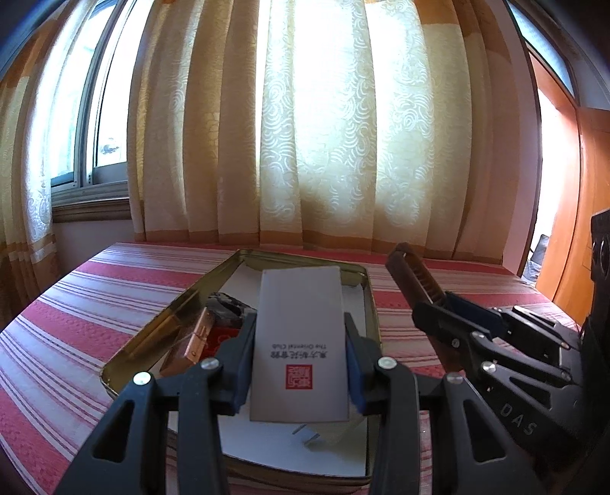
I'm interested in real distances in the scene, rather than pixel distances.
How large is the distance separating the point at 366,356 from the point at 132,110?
2.020 feet

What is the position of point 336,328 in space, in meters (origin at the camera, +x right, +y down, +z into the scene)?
(0.017, 0.030, 0.099)

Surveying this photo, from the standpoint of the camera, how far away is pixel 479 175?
0.433 metres

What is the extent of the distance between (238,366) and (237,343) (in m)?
0.015

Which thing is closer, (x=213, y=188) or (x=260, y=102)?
(x=260, y=102)

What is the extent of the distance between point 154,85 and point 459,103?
71.7 cm

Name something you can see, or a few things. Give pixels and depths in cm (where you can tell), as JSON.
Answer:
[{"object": "window", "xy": [103, 126]}, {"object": "grey box", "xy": [299, 343], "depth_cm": 9.5}, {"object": "open gold tin", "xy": [153, 339], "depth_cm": 17.2}, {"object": "comb", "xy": [414, 278], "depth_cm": 14.1}]

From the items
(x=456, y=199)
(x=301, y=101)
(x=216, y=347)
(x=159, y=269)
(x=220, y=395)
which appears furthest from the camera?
(x=456, y=199)

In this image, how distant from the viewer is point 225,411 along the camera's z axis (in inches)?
2.57

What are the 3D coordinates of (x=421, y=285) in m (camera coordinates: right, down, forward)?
(0.081, 0.016, 0.137)

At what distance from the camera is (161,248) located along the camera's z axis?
45.6cm

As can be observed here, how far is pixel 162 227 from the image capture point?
477mm

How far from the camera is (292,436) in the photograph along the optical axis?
13.5 cm

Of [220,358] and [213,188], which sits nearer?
[220,358]

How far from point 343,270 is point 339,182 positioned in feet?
0.704

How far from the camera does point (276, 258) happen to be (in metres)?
0.356

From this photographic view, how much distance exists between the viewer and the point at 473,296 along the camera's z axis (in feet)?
1.199

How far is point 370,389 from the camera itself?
0.229ft
